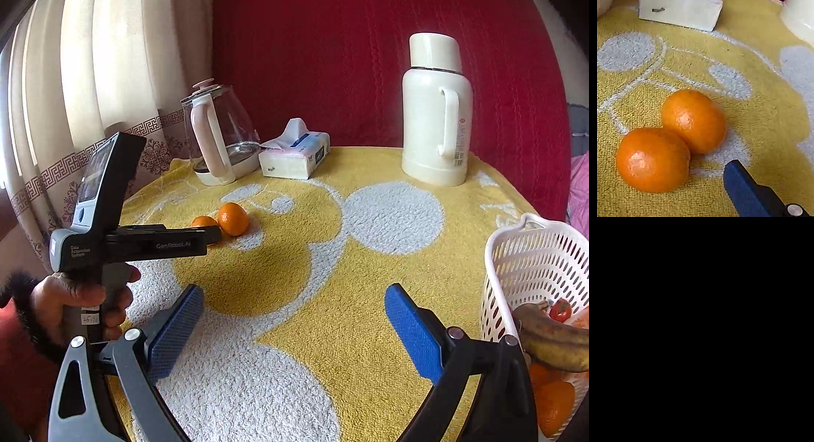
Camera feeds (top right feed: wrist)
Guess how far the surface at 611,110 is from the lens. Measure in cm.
15.0 cm

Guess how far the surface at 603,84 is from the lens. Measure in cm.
16.2 cm

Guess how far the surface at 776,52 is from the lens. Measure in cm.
28.2 cm

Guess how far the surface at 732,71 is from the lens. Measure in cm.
21.6 cm

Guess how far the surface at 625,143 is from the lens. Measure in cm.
11.4 cm

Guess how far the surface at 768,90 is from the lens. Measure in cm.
21.7 cm

